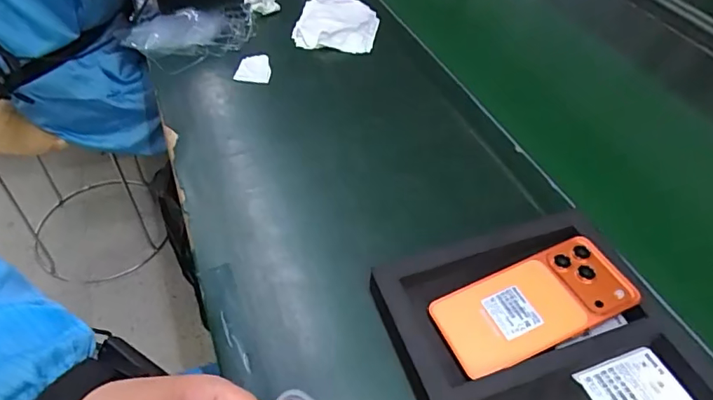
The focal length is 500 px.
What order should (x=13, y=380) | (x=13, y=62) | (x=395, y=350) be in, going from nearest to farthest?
(x=13, y=380), (x=395, y=350), (x=13, y=62)

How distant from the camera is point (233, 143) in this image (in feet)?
1.99

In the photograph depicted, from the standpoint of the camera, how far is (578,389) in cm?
40.3

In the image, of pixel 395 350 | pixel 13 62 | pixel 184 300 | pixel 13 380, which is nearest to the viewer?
pixel 13 380

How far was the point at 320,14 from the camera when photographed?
0.75 meters

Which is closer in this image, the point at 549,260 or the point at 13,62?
the point at 549,260

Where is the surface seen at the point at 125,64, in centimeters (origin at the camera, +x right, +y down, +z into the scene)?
(-43.8, -25.7, 92.6)

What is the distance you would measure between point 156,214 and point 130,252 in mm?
127

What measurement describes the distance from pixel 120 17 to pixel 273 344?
0.78 m

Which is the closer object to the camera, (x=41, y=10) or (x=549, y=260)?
(x=549, y=260)

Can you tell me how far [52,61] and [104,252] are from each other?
688mm

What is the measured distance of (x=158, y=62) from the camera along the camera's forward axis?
2.292 feet

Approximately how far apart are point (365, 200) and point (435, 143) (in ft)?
0.39

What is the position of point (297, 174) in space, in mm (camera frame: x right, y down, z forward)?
(-69, -29, 579)

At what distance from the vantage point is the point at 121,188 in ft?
4.58

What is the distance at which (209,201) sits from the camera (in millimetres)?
535

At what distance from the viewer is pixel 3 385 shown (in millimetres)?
268

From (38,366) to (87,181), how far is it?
1.29m

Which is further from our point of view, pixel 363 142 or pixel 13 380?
pixel 363 142

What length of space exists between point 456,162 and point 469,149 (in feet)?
0.09

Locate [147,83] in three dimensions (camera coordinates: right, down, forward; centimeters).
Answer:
(-40.5, -22.5, 94.9)

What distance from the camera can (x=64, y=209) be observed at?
140.9 cm

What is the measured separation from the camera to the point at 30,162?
1.34 metres
